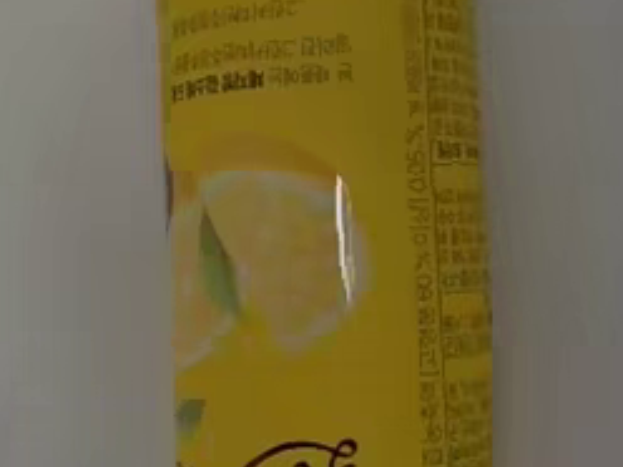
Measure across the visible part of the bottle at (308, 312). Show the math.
True size: about 5.8 cm
Endpoints: (175, 318), (488, 306)
Size in pixels = sqrt((488 - 175)^2 + (318 - 306)^2) = 313 px
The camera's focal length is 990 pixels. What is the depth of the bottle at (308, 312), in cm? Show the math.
Distance from the camera = focal length * true size / size in pixels = 990 * 5.8 / 313 = 18.3 cm
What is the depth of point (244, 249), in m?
0.171
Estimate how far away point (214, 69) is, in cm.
17.5
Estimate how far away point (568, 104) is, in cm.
21.5
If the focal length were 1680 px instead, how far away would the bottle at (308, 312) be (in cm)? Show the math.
Distance from the camera = focal length * true size / size in pixels = 1680 * 5.8 / 313 = 31.1 cm
